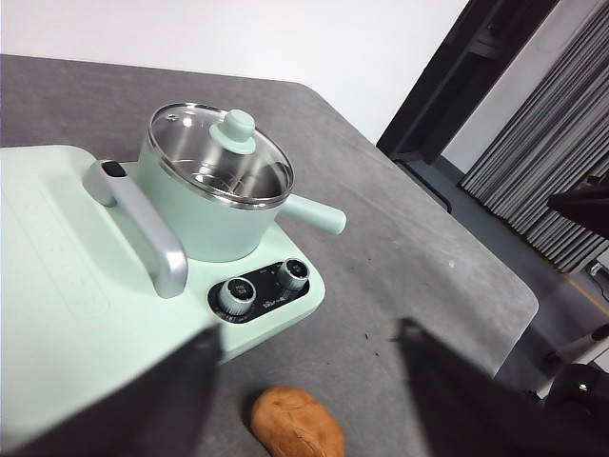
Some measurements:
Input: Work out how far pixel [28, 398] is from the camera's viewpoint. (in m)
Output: 0.258
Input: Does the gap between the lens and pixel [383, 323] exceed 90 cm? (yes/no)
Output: no
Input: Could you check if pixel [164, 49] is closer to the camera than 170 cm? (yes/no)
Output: yes
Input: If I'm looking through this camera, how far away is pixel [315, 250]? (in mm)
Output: 653
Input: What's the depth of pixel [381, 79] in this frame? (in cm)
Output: 142.8
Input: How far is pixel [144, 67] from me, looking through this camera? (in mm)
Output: 799
